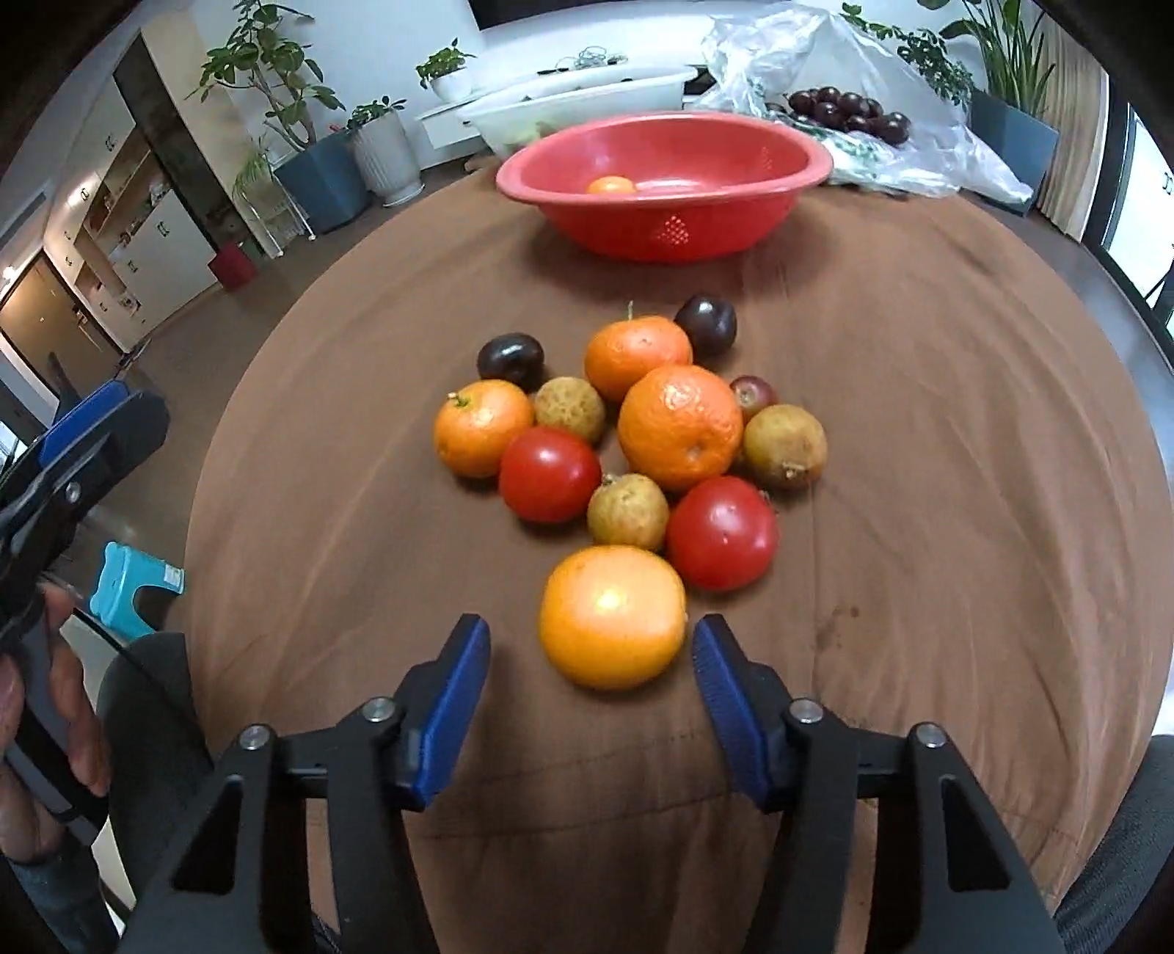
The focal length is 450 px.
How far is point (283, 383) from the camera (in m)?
0.25
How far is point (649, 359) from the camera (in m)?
0.14
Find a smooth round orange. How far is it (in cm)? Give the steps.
Position in the image: (613, 604)
Edge pixels: (539, 617), (685, 617)
Span in the image = 685 - 539 = 146 px
Physical span ≈ 3.6 cm
Distance from the camera = focal length · physical span / span in the image = 450 · 3.6 / 146 = 11.1 cm
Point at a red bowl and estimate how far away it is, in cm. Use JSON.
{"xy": [727, 153], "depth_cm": 23.2}
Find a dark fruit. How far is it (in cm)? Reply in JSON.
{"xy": [515, 359], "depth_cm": 17.3}
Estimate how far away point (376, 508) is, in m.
0.17
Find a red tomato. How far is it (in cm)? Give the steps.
Position in the image: (723, 531)
Edge pixels: (688, 492), (755, 579)
Span in the image = √((755 - 688)² + (579 - 492)²) = 110 px
Physical span ≈ 3.1 cm
Distance from the camera = focal length · physical span / span in the image = 450 · 3.1 / 110 = 12.7 cm
